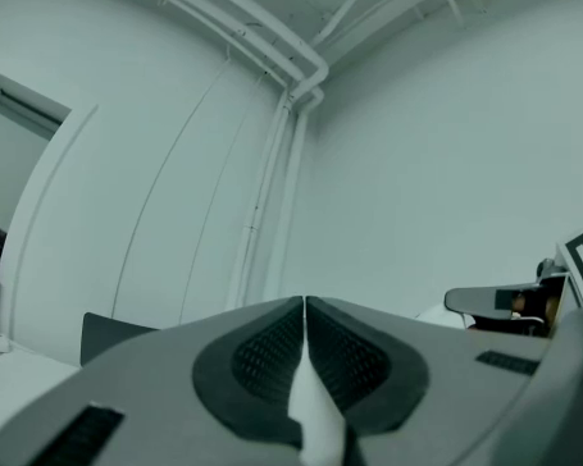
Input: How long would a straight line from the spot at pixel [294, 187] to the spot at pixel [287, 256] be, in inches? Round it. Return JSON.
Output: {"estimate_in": 18}
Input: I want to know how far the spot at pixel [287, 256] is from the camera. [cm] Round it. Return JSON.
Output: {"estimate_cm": 125}
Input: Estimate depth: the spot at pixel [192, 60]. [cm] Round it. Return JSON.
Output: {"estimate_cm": 93}
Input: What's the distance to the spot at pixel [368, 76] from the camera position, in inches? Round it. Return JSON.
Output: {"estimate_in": 51}
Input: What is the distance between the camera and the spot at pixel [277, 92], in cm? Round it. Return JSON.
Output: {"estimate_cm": 137}
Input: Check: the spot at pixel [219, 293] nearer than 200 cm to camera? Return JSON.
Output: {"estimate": true}
